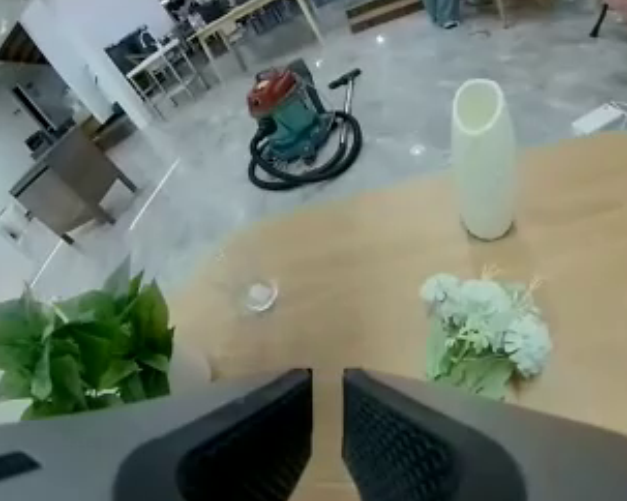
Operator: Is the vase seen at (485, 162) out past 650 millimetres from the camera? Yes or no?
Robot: No.
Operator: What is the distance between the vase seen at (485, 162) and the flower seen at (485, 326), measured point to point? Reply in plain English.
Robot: The 3D distance between the vase seen at (485, 162) and the flower seen at (485, 326) comes to 166 millimetres.
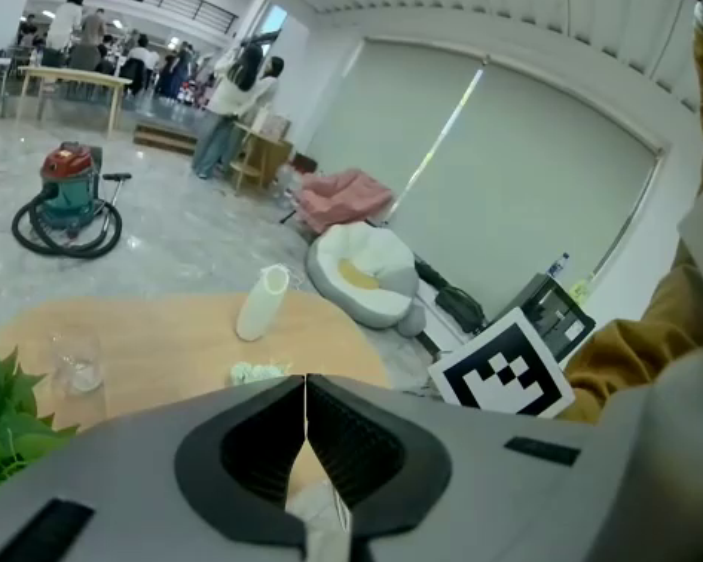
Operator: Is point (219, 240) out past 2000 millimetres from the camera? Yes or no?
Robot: No.
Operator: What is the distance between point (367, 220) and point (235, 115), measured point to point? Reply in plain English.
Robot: The 3D distance between point (367, 220) and point (235, 115) comes to 1772 millimetres.
